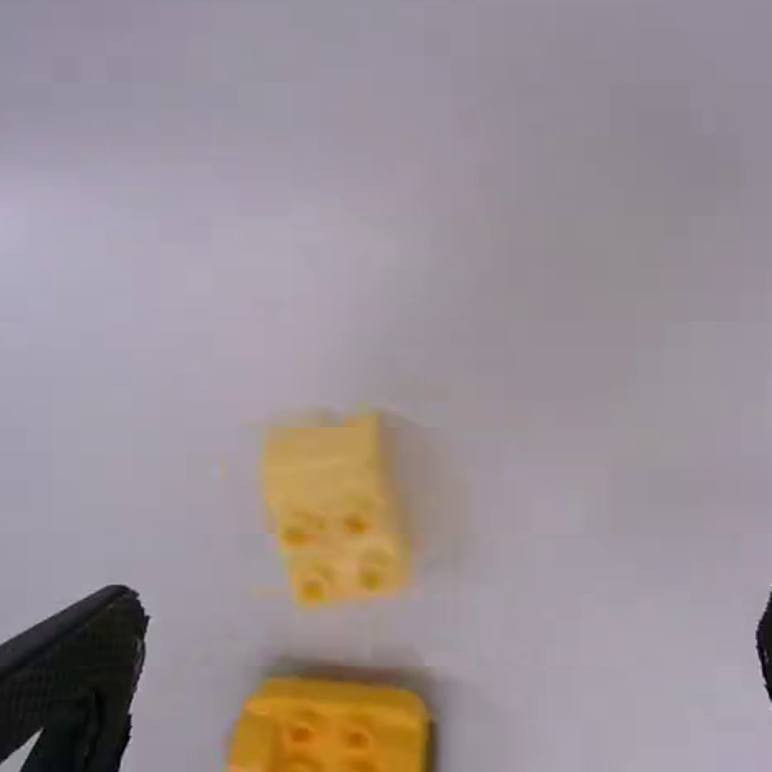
<question>What's the forward offset of the yellow block at (297, 726) from the fingertips along the tool axis? [centimeters]</question>
<answer>~4.6 centimetres</answer>
<question>Lateral shift needed to align the end effector with the yellow block at (297, 726)? [centimeters]</question>
<answer>left 4.3 centimetres</answer>
<question>What's the image-vertical offset of the yellow block at (297, 726) from the gripper's line in the wrist camera? [centimeters]</question>
<answer>down 8.8 centimetres</answer>
